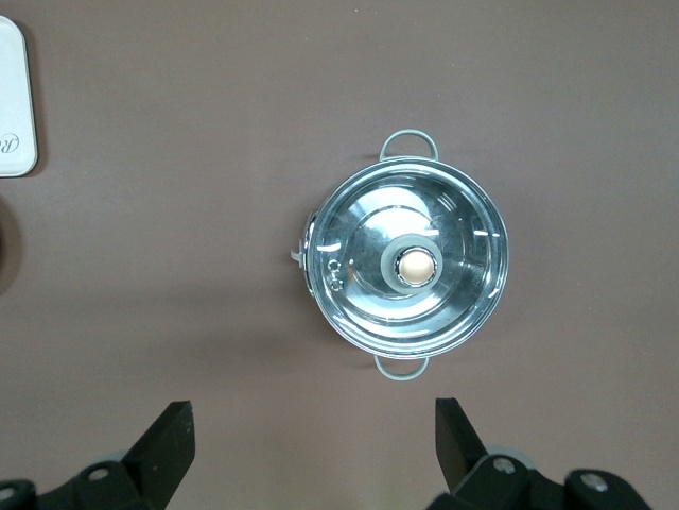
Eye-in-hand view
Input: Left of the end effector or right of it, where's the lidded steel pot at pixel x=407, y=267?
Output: right
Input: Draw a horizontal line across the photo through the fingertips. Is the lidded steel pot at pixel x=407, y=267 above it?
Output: yes
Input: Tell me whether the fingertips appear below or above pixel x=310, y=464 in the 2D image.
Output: above
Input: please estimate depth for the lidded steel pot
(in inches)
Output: 17.6
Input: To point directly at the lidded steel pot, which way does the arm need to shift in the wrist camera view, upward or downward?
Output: up
